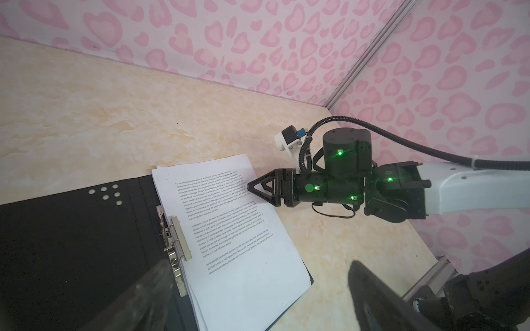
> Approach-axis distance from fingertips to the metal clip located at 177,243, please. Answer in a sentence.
The along-axis distance from the fingertips to the metal clip located at 177,243 works out to 15.1 cm.
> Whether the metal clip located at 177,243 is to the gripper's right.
no
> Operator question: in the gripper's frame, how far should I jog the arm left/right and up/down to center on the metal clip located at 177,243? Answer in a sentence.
The in-plane displacement from the gripper axis to the metal clip located at 177,243 amounts to 12.5 cm left and 14.7 cm down.
